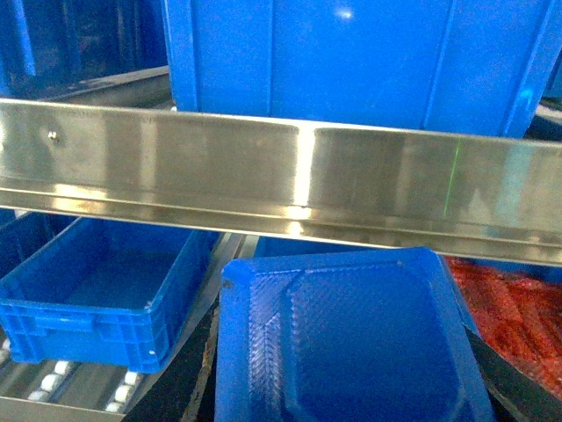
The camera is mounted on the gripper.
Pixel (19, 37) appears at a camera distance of 0.338 m.
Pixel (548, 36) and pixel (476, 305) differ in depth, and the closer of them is pixel (548, 36).
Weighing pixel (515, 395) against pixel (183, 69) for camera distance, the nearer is pixel (515, 395).
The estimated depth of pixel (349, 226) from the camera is 0.298 m.
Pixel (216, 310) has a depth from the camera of 0.074 m.
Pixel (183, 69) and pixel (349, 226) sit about 0.191 m from each other.
